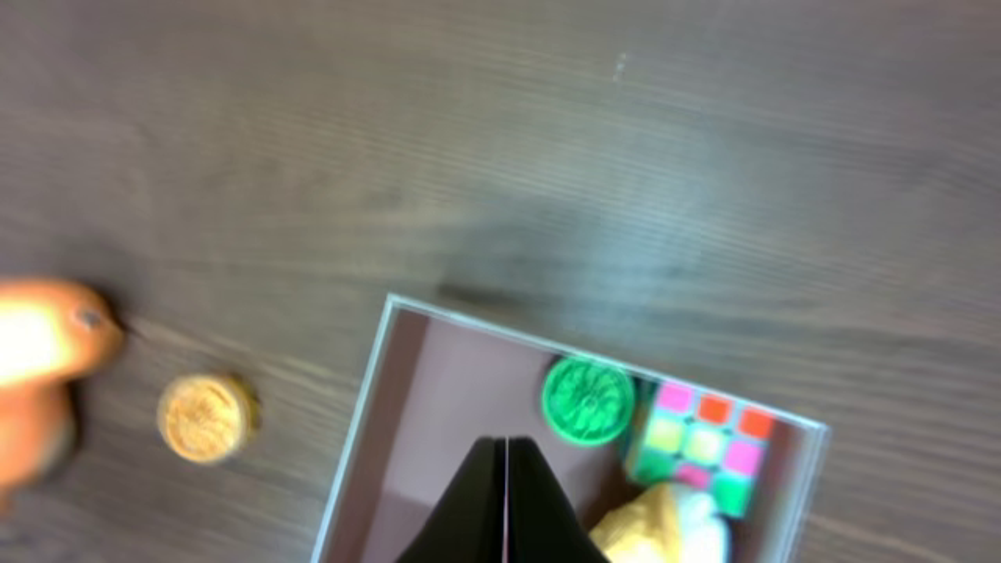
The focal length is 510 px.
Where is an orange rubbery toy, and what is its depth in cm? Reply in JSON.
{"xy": [60, 333], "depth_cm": 29.0}
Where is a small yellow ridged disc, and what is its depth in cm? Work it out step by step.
Position in the image: (207, 415)
Opposite edges: (158, 419), (254, 419)
Size in pixels = 254 - 158 = 96 px
Actual size ≈ 5.8 cm
Depth = focal length · actual size / size in pixels = 510 · 5.8 / 96 = 30.8 cm
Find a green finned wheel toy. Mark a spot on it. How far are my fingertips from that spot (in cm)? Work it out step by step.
Where the fingertips would meet: pixel (495, 465), depth ≈ 9.5 cm
Green finned wheel toy: pixel (588, 396), depth ≈ 28.3 cm
Forward = object depth - fingertip depth = 28.3 - 9.5 = 18.8 cm
Right of the fingertips ≈ 5.2 cm
Down from the fingertips ≈ 3.0 cm
Distance = √(forward² + right² + down²) = √(18.8² + 5.2² + 3.0²) = 19.7 cm
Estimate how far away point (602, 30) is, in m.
0.311
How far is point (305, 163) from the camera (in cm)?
32.8
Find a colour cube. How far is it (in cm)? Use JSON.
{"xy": [696, 444], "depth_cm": 24.4}
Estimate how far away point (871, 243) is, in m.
0.293
